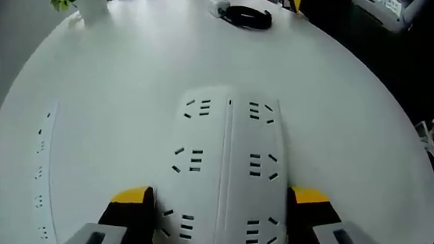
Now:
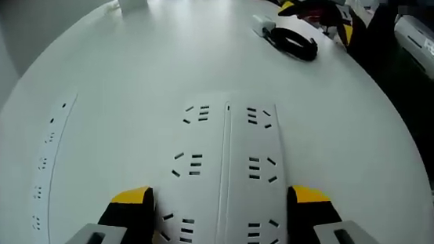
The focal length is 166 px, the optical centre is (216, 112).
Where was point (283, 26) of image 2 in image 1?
[239, 5]
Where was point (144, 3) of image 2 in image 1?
[105, 9]
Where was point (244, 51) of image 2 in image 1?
[203, 32]
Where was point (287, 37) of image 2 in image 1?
[243, 13]
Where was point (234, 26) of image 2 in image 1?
[192, 13]
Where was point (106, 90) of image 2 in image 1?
[85, 91]
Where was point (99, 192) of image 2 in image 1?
[94, 179]
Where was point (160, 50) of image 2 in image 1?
[128, 46]
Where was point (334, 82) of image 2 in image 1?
[291, 44]
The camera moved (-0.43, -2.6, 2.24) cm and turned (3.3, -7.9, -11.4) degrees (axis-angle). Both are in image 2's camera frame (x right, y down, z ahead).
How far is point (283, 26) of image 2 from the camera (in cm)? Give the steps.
Match in image 1: (239, 5)
Lens distortion: too large to triangulate
Depth ≈ 36.1 cm
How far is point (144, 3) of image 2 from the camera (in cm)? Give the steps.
Match in image 1: (105, 9)
Lens distortion: too large to triangulate
Depth ≈ 58.4 cm
